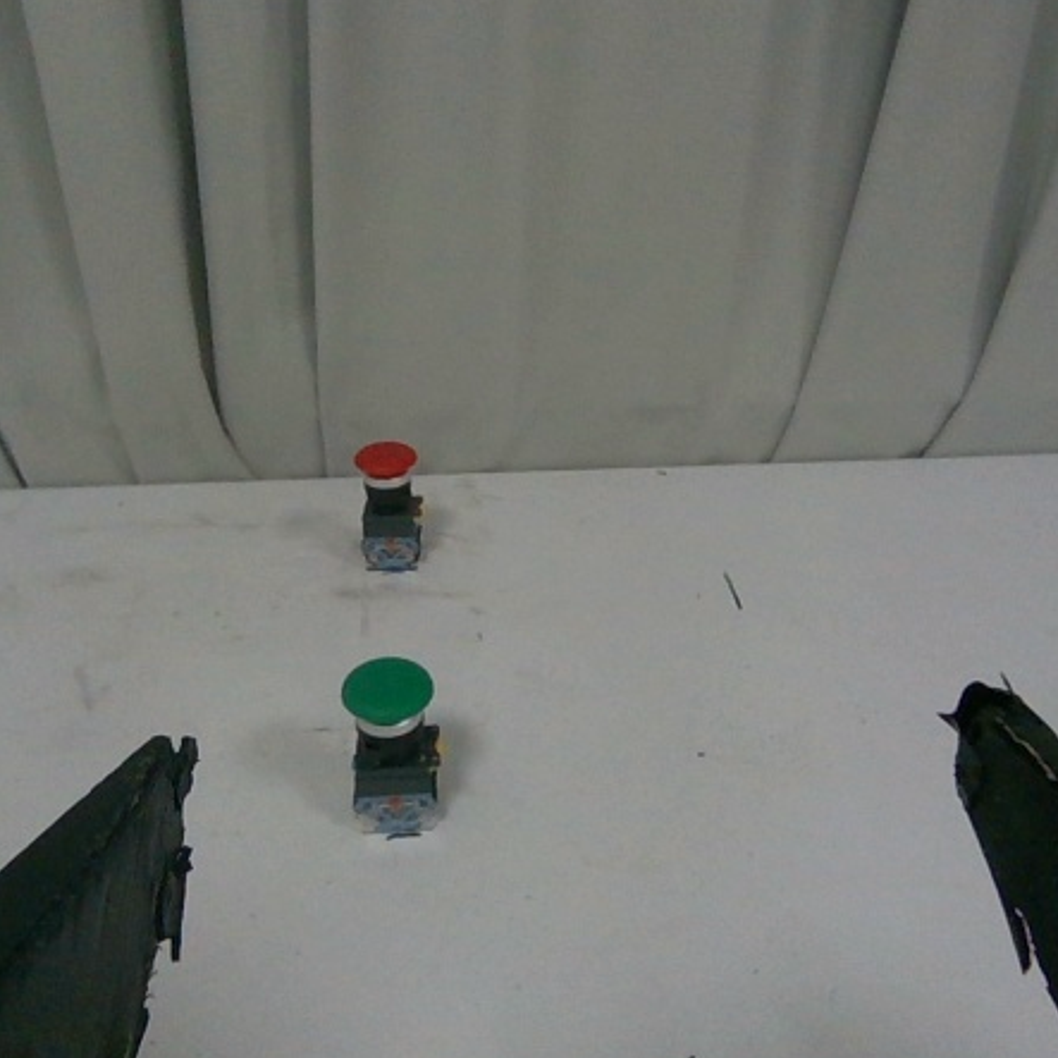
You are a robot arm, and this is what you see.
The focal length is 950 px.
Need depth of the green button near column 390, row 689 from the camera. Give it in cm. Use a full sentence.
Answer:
The green button near column 390, row 689 lies at roughly 39.4 cm from the camera.
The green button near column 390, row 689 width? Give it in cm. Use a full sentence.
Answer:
The green button near column 390, row 689 has a width of 3.6 cm.
